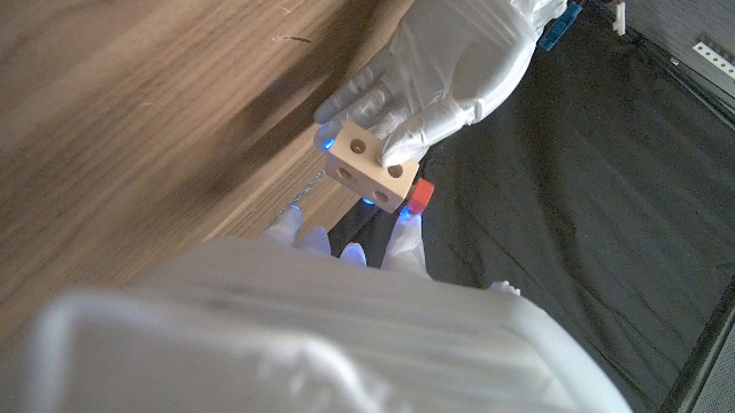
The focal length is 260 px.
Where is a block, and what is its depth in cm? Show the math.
Location: (381, 184)
Edges: (333, 143), (408, 191)
Size in the image = √((408 − 333)² + (191 − 143)²) = 89 px
Actual size ≈ 6.2 cm
Depth = focal length × actual size ÷ size in the image = 260 × 6.2 ÷ 89 = 18.1 cm
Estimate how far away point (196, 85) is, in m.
0.17
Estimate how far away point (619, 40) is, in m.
0.81
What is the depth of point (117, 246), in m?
0.20
